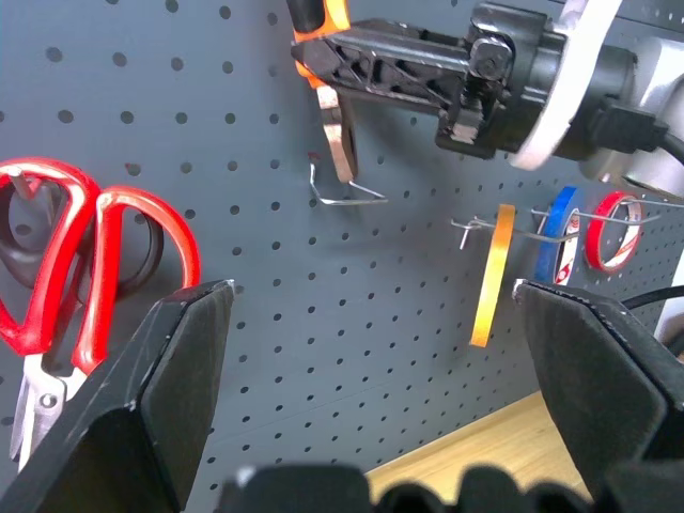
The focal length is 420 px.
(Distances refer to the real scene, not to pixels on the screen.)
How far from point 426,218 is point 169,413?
0.265 meters

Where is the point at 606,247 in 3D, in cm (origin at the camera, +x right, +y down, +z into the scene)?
(27.3, -1.2, 43.2)

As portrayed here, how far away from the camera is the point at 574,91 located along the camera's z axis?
154mm

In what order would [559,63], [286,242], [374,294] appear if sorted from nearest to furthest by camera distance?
1. [559,63]
2. [286,242]
3. [374,294]

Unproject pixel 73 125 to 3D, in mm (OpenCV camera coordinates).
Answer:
(-118, -59, 183)

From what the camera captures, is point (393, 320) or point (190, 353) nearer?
point (190, 353)

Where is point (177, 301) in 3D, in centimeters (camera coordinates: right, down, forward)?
(-3.2, 0.8, 8.3)

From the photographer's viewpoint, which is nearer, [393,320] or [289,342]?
[289,342]

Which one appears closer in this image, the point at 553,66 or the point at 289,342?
the point at 553,66

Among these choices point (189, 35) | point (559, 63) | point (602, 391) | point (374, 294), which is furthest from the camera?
point (374, 294)

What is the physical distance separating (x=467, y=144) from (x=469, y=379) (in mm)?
290

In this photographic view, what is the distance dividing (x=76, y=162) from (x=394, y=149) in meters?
0.179

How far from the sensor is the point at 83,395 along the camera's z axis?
6.2 cm

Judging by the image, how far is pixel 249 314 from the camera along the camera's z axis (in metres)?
0.260

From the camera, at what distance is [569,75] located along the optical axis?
0.152 metres

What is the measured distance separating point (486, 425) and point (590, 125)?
0.349 metres

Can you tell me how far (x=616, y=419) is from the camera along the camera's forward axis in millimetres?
70

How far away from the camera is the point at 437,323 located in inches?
14.07

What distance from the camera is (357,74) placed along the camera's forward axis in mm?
175

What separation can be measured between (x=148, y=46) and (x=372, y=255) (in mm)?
180

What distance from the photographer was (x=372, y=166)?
0.271m

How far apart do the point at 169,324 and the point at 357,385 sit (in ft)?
0.906

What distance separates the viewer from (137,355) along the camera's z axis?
6.8cm
